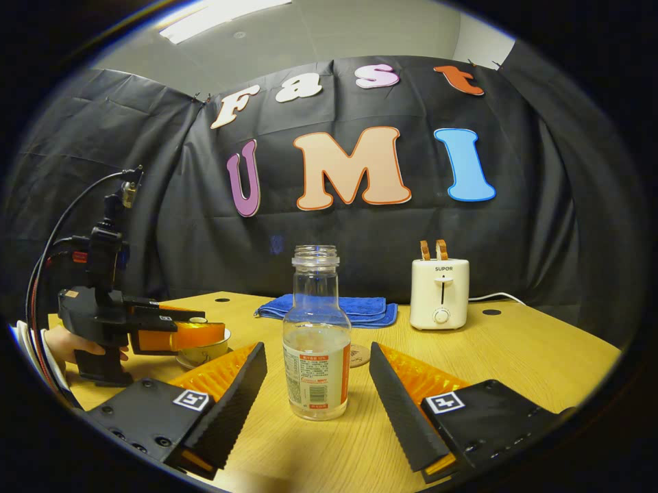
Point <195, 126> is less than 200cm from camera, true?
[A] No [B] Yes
B
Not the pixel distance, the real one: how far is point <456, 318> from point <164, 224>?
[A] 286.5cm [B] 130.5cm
B
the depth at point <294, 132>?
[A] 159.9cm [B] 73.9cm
B
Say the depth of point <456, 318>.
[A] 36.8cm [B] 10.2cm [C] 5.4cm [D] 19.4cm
A
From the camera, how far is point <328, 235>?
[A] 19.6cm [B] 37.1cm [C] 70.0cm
C
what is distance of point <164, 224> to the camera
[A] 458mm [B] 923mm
B
